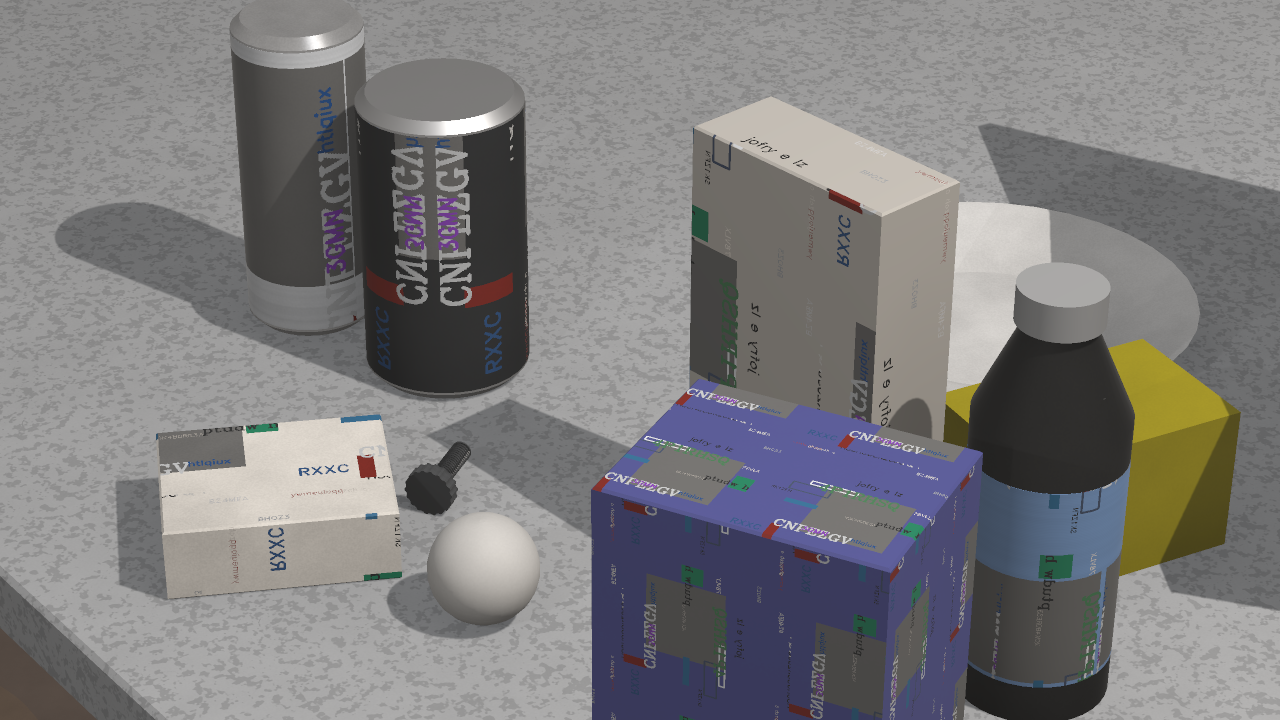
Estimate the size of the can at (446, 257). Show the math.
Real span ≈ 13.4 cm
Endpoints: (437, 58), (453, 397)
Span in pixels = √((453 − 437)² + (397 − 58)²) = 339 px
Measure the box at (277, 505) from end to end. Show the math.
Real span ≈ 8.3 cm
Endpoints: (161, 516), (395, 495)
Span in pixels = √((395 − 161)² + (516 − 495)²) = 235 px
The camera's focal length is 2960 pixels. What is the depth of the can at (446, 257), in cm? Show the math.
Depth = focal length × real span ÷ span in pixels = 2960 × 13.4 ÷ 339 = 117.0 cm
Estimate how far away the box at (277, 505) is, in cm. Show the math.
Depth = focal length × real span ÷ span in pixels = 2960 × 8.3 ÷ 235 = 104.5 cm
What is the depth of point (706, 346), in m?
1.047
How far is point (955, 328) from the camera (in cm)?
122.2
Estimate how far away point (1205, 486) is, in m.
1.072
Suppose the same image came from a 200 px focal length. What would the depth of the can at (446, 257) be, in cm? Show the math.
Depth = focal length × real span ÷ span in pixels = 200 × 13.4 ÷ 339 = 7.9 cm
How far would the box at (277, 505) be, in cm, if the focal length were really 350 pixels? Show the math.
Depth = focal length × real span ÷ span in pixels = 350 × 8.3 ÷ 235 = 12.4 cm
